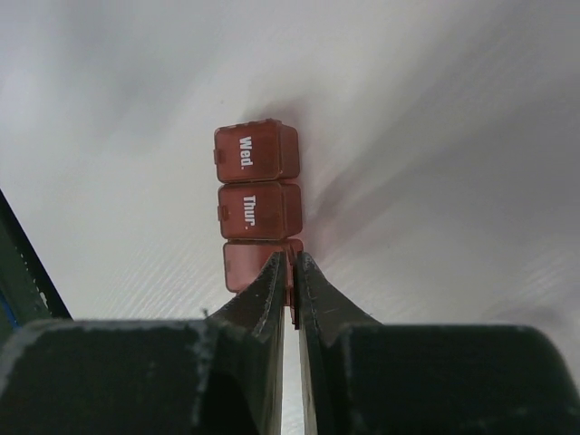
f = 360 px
The span of the dark red pill box at pixel [255, 151] from edge to edge is 27 mm.
Lengthwise, the dark red pill box at pixel [255, 151] comes in at around 42 mm.
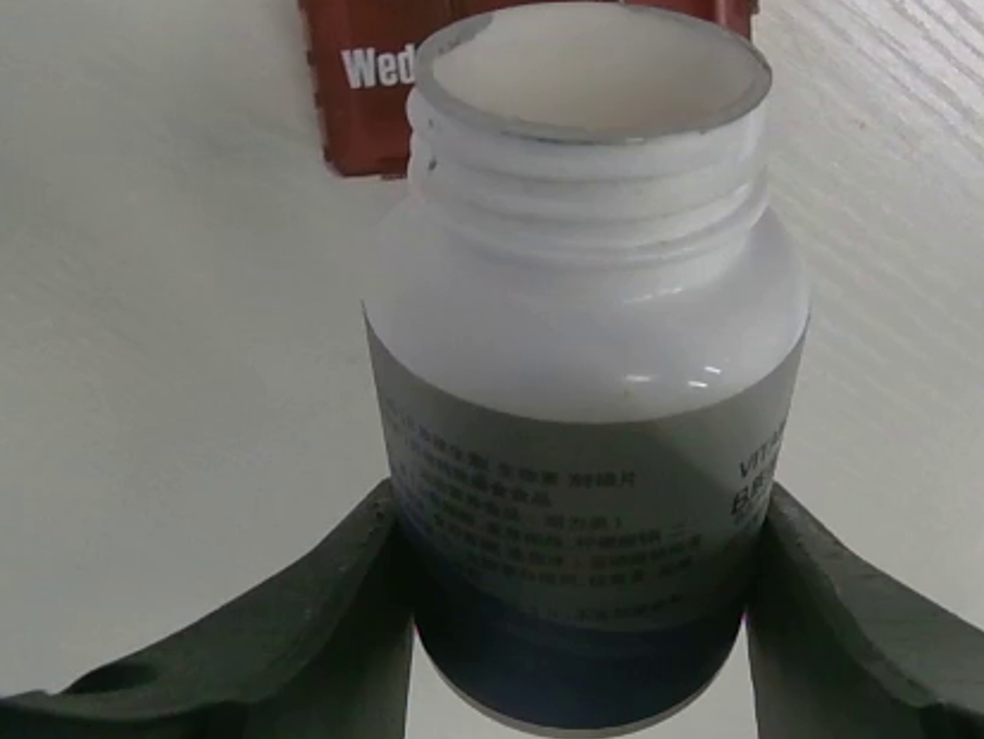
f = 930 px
The span of the small white pill bottle from edge to edge is 47 mm.
Lengthwise, the small white pill bottle comes in at around 91 mm.
